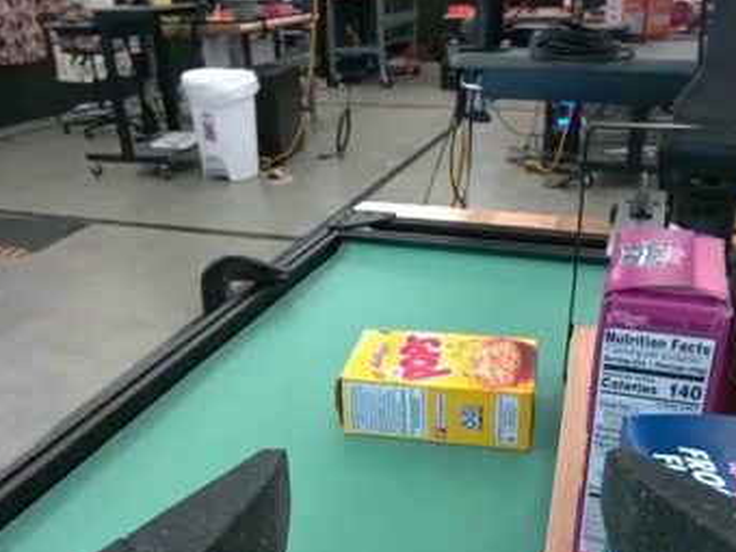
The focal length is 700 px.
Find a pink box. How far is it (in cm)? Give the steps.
Pixel: (665, 306)
Opposite edges: (593, 389), (718, 404)
Size in the image = √((718 - 593)² + (404 - 389)²) = 126 px
Physical size ≈ 4.2 cm
Depth = focal length · physical size / size in the image = 700 · 4.2 / 126 = 23.3 cm
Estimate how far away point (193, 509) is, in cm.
8.3
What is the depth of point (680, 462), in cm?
15.4
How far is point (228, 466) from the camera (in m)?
0.431
